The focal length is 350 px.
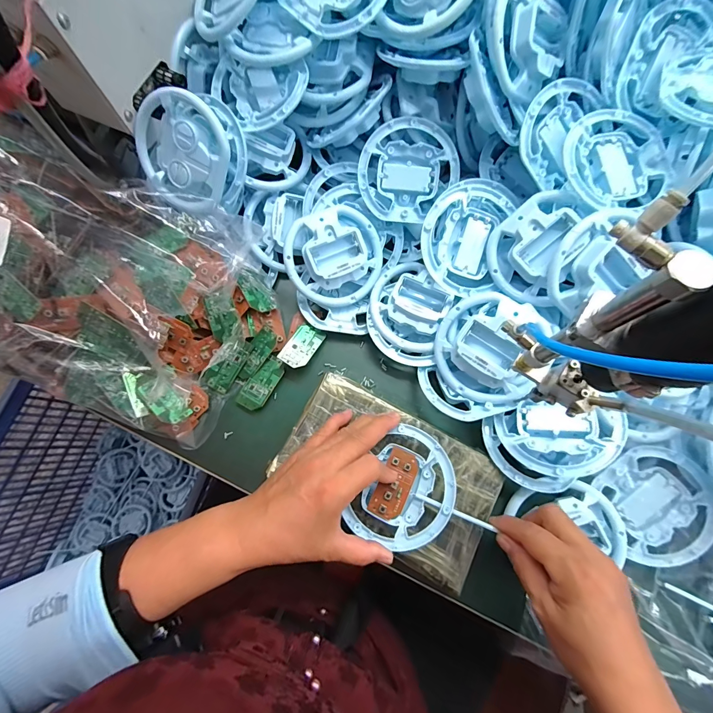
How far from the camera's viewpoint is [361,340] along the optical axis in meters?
0.396

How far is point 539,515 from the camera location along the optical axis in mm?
290

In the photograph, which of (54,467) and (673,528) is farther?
(54,467)

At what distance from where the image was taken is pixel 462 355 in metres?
0.333

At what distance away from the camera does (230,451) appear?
1.243 feet

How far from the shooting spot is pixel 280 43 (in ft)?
1.114

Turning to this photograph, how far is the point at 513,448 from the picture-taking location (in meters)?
0.333

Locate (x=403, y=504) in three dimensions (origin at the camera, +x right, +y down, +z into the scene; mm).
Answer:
(42, 132, 315)

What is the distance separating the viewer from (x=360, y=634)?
1.159 ft

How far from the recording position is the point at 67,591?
24.7cm

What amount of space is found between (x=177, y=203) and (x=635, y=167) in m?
0.451

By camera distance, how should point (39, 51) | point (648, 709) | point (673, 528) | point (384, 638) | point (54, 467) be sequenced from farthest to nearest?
point (54, 467) > point (384, 638) > point (673, 528) > point (39, 51) > point (648, 709)

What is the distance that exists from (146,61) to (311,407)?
1.210 feet

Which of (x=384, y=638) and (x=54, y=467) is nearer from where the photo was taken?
(x=384, y=638)

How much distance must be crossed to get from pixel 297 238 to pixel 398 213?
11.4 centimetres

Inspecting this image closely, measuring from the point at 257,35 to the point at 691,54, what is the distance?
0.404 meters

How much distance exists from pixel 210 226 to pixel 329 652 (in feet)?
1.332

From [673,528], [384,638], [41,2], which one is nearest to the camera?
[41,2]

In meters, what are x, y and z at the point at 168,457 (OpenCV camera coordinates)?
(-0.540, 0.291, 1.014)

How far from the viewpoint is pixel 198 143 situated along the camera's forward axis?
341mm

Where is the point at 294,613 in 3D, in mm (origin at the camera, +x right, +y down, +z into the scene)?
(-63, 262, 361)

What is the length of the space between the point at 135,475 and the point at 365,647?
936 mm

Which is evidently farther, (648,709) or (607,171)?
(607,171)
